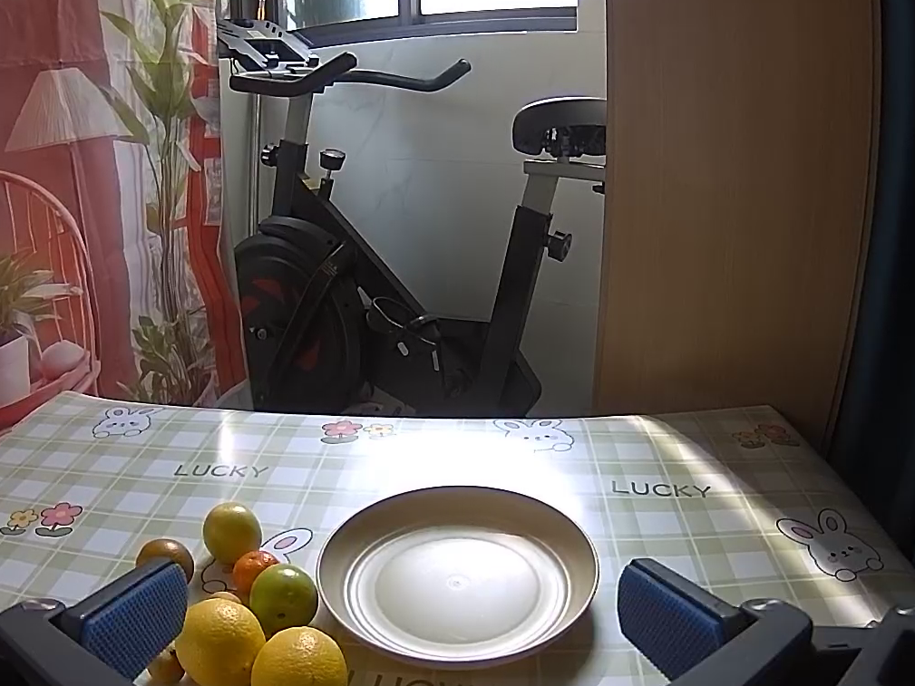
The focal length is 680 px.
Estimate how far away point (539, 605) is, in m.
0.435
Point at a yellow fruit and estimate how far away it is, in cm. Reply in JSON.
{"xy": [300, 672], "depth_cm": 33.7}
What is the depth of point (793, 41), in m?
0.533
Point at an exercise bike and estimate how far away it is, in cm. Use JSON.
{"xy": [335, 333], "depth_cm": 145.0}
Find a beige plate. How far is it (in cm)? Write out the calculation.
Location: (436, 574)
Opposite edges: (317, 576), (597, 576)
Apparent size = 597 - 317 = 280 px
Actual size ≈ 18.9 cm
Distance = focal length × actual size / apparent size = 680 × 18.9 / 280 = 45.9 cm
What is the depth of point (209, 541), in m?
0.485
